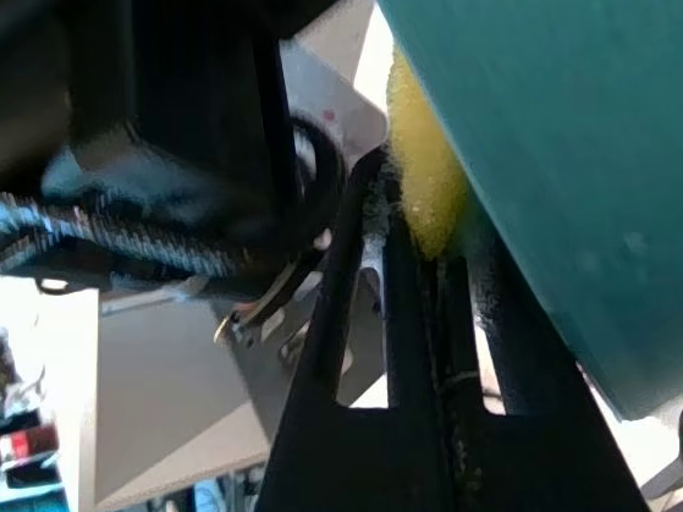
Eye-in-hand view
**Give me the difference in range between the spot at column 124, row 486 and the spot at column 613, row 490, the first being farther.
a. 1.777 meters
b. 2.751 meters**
a

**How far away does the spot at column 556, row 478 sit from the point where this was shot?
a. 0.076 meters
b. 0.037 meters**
a

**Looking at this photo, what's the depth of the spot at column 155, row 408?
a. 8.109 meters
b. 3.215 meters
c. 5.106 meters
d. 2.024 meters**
d

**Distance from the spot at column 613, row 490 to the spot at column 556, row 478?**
0.005 meters.

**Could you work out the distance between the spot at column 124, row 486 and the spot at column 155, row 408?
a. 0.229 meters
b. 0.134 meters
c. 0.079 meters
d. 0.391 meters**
a

